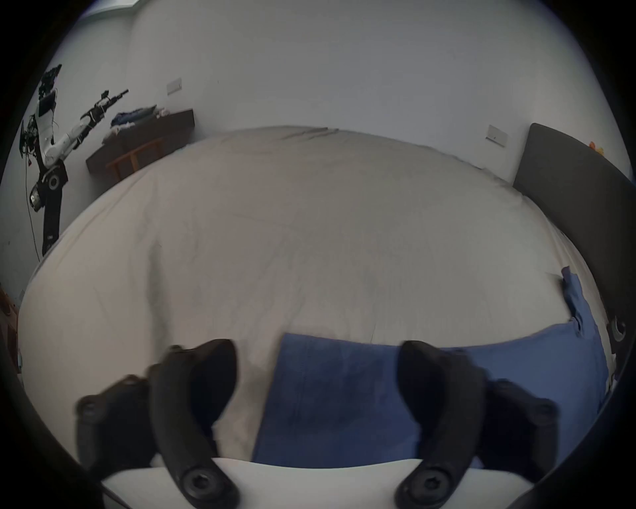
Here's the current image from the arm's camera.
depth to the point at column 417, row 262: 18 cm
sensor-to-point at column 208, row 171 distance: 37 cm
the point at column 412, row 246 depth (from camera): 20 cm
point-to-point distance the point at column 412, row 246–the point at column 399, row 331: 11 cm
